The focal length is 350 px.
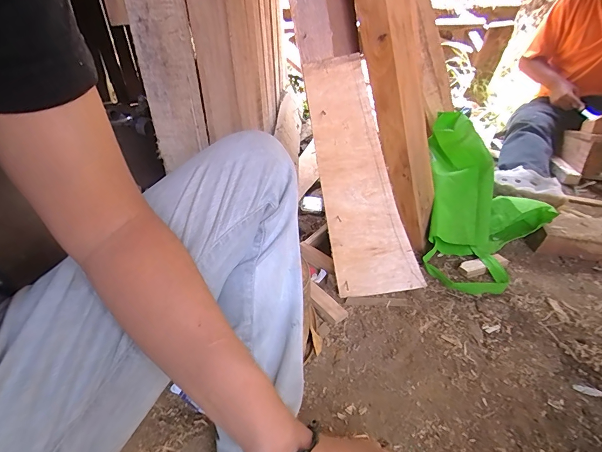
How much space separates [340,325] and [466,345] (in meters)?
0.242

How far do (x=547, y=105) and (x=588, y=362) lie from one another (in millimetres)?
1344

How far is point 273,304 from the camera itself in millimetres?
418

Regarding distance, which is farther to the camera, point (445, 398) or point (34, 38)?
point (445, 398)

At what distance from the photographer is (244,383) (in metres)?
0.242

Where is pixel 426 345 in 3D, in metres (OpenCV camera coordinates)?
(0.244, 0.232, 0.667)

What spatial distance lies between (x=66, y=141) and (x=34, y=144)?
0.017m

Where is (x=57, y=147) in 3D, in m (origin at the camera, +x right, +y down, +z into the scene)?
(-0.160, -0.051, 0.230)

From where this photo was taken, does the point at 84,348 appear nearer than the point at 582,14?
Yes

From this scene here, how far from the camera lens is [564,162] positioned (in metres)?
1.509

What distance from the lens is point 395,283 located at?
758mm

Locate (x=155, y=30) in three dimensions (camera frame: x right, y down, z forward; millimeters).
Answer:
(-264, -352, 641)

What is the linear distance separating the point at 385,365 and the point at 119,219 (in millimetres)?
534

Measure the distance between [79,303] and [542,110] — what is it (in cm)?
188.1

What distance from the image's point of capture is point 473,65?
210.1 cm

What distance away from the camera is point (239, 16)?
923 millimetres

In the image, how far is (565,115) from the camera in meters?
1.536

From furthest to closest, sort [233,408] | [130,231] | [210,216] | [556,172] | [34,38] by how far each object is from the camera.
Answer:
[556,172] > [210,216] > [130,231] > [233,408] > [34,38]

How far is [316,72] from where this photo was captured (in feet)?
2.007

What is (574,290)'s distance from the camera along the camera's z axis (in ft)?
2.669

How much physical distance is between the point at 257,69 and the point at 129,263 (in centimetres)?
102.1

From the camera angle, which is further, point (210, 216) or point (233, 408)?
point (210, 216)

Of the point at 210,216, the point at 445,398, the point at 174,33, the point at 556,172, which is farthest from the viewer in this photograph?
the point at 556,172
